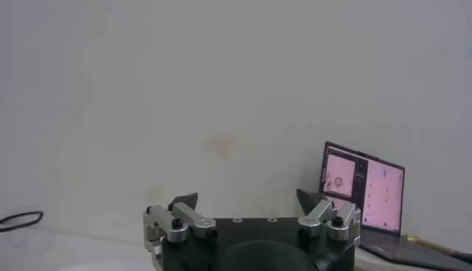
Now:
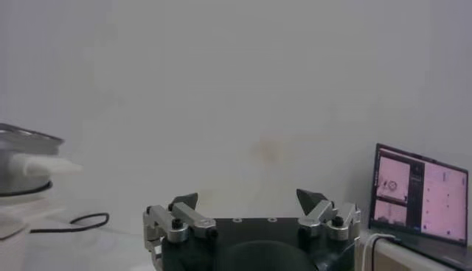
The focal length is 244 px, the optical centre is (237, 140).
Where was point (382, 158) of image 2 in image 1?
[330, 156]
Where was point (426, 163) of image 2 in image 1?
[370, 161]
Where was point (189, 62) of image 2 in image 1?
[140, 52]
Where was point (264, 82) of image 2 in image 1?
[220, 77]
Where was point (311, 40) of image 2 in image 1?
[268, 37]
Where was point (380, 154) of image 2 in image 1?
[328, 151]
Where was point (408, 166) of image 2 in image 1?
[353, 163]
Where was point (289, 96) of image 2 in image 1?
[245, 92]
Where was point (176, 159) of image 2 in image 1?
[124, 153]
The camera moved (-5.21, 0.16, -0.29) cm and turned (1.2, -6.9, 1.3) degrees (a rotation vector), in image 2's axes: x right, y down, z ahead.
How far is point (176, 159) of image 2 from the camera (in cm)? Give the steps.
Same point in image 1: (124, 153)
Lens distortion: small
With the camera's turn undone = (124, 153) rotated by (-1.2, 6.9, -1.3) degrees = (158, 160)
Parallax in x = 158 - 176 = -18 px
Pixels from centre = 158 - 237 = -79 px
Depth = (focal length · move right - pixels from centre · move ahead) / parallax = (244 · (-5.21) - (-79) · (-0.29)) / (-18) = (-1271.24 - 22.91) / (-18) = -1294.15 / (-18) = 71.9 cm
